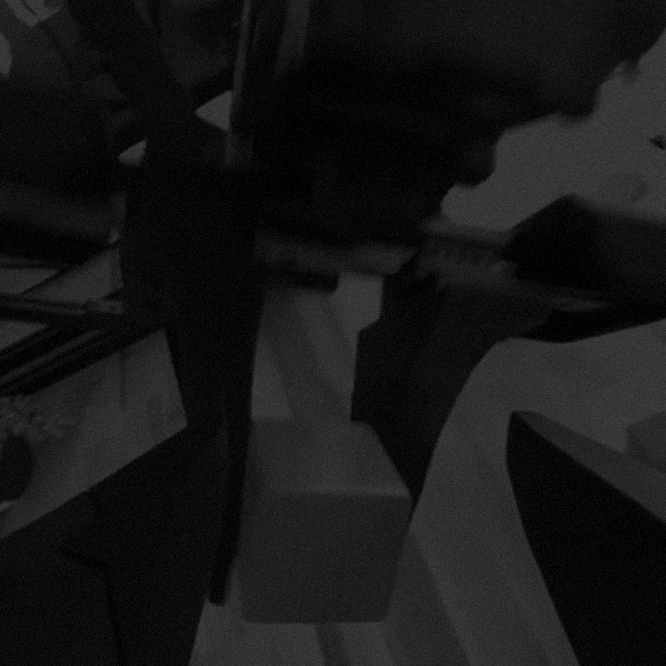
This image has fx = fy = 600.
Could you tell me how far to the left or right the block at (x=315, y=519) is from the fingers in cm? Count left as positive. +1.1
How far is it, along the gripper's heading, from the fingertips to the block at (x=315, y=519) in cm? 0.6
